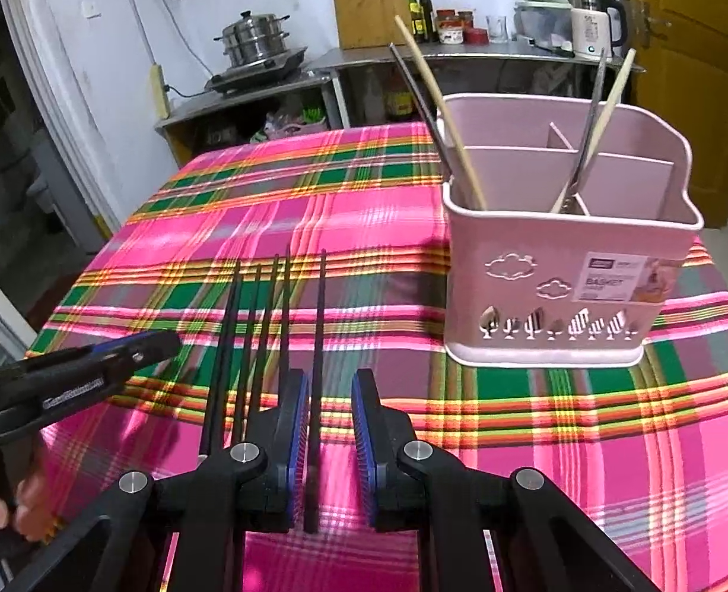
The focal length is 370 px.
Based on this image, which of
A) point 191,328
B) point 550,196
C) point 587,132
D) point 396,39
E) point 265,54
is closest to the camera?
point 587,132

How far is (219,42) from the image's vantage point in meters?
1.325

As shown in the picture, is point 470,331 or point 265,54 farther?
point 265,54

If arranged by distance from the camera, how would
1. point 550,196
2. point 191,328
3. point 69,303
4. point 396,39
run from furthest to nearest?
point 396,39 > point 69,303 > point 191,328 > point 550,196

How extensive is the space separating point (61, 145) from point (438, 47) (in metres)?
1.475

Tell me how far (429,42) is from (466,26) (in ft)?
0.578

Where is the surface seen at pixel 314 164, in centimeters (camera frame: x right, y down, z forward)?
(-6.7, -18.5, 49.0)

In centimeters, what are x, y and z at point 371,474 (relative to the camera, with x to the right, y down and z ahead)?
(0.3, 4.2, 7.8)

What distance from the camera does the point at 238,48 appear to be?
1.103m

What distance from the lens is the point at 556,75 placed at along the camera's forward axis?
45.19 inches

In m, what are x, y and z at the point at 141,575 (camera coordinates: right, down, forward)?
(-0.039, 0.053, 0.043)

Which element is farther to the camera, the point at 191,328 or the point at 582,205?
the point at 191,328

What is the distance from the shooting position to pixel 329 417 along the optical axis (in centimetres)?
21.7

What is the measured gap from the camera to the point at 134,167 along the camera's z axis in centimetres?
113.9

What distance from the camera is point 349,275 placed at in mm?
306

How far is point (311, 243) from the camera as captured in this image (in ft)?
1.133

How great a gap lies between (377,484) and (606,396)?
190mm

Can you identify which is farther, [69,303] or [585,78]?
[585,78]

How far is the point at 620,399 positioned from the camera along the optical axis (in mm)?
184

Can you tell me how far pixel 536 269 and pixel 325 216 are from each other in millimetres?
255

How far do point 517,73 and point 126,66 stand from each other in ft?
5.119

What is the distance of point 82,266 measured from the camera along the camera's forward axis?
1.770 metres

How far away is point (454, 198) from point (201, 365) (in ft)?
0.715
